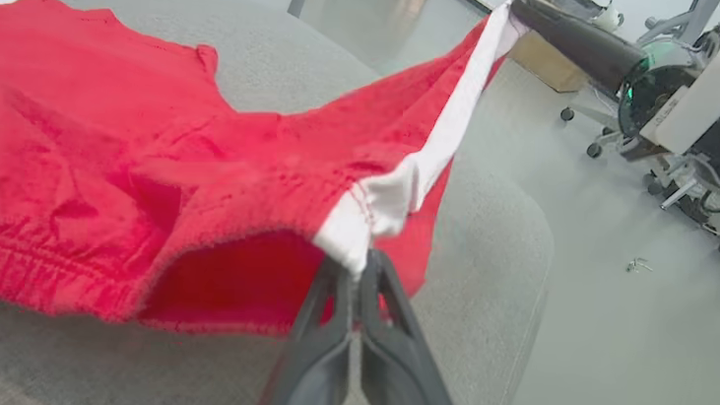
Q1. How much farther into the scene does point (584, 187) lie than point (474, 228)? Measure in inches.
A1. Around 64.9 inches.

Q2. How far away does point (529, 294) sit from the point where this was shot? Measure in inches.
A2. Around 16.2 inches.

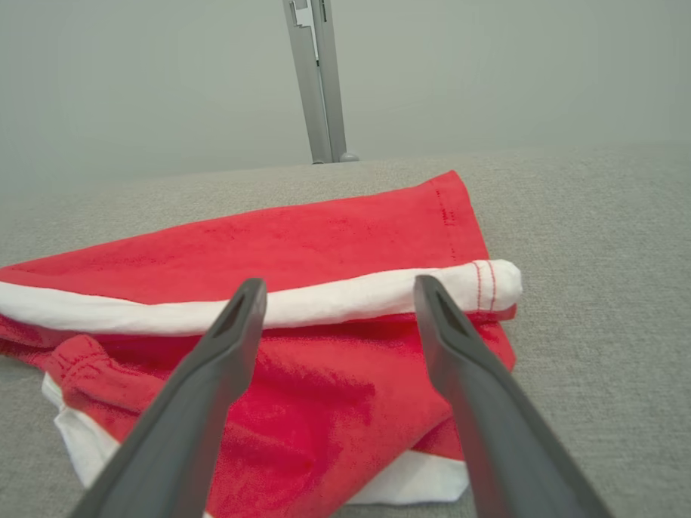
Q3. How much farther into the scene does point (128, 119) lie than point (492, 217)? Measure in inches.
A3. Around 17.2 inches.

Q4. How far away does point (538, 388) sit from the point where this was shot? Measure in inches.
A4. Around 6.8 inches.

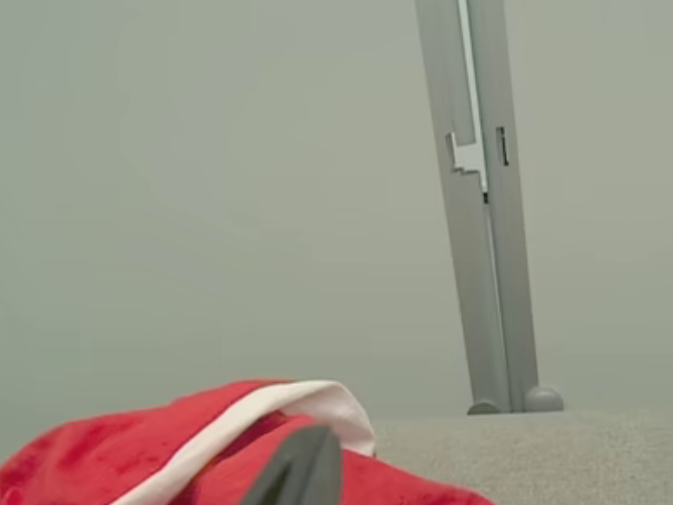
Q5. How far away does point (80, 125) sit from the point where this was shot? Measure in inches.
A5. Around 35.5 inches.

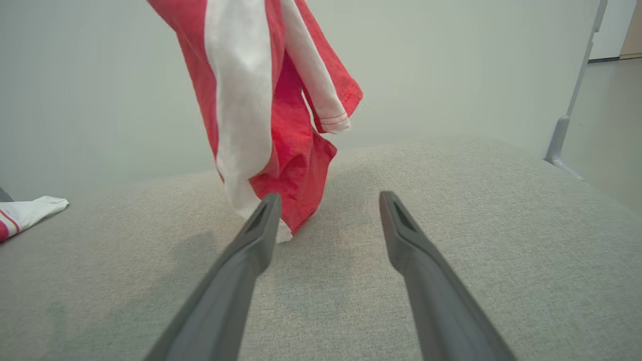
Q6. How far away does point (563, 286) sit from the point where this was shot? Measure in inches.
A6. Around 7.8 inches.

